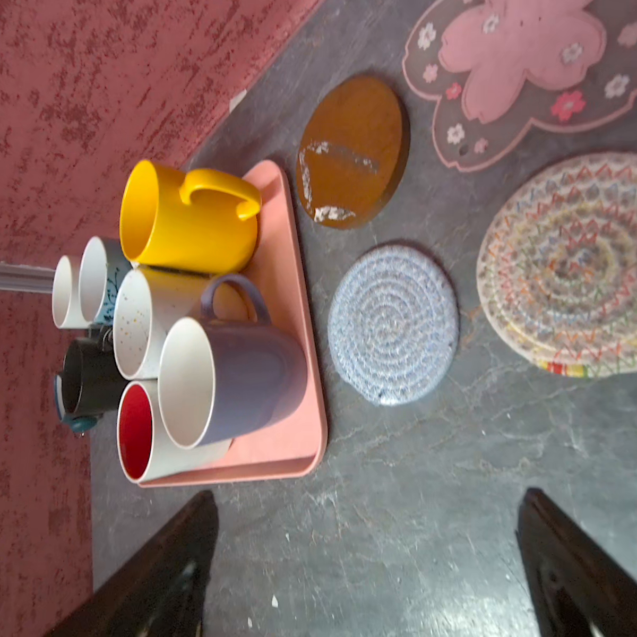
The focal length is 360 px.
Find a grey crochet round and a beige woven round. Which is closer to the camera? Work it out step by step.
Grey crochet round: pixel (393, 324), depth: about 24.8 cm
Beige woven round: pixel (604, 264), depth: about 17.6 cm
Comparison: 17.6 < 24.8
Answer: beige woven round
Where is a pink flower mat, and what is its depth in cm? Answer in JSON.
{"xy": [532, 72], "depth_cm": 20.5}
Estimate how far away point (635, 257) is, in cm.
16.8
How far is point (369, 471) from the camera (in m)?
0.26
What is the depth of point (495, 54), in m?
0.22
